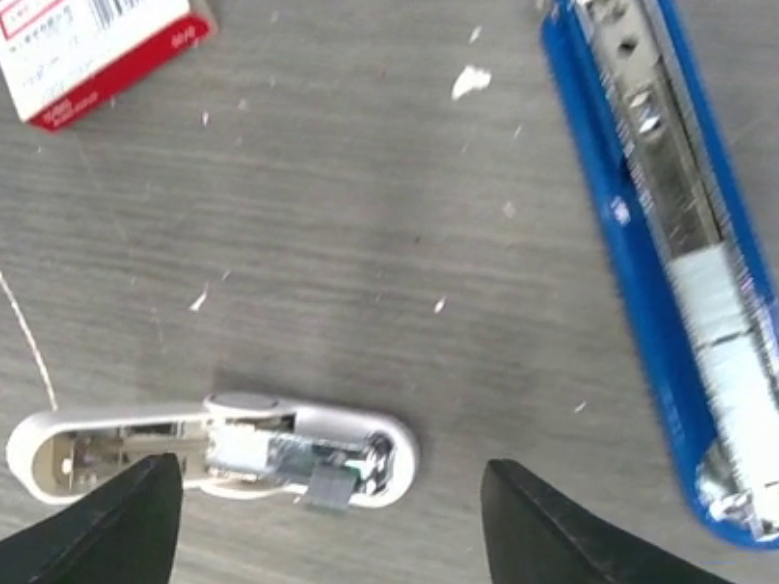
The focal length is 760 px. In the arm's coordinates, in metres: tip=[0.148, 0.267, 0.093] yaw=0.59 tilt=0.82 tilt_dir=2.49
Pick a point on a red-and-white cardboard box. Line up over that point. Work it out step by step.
Red-and-white cardboard box: at (116, 4)
Going straight down, the gripper lands at: (426, 414)
Gap right in the image ≈ -0.089 m
Gap up in the image ≈ 0.122 m
Image right, in the arm's axes = (cos(yaw), sin(yaw)) = (cos(0.59), sin(0.59)) = (0.831, 0.556)
Image up, in the arm's axes = (-sin(yaw), cos(yaw)) = (-0.556, 0.831)
Move = gap right × image right + gap up × image up = -0.089 × (0.831, 0.556) + 0.122 × (-0.556, 0.831) = (-0.142, 0.052) m
Target = tip + move = (0.148, 0.267) + (-0.142, 0.052) = (0.006, 0.319) m
Distance to move = √((-0.142)² + 0.052²) = 0.151 m
Already lined up (within 0.02 m)? 0.151 ≥ 0.02, so no
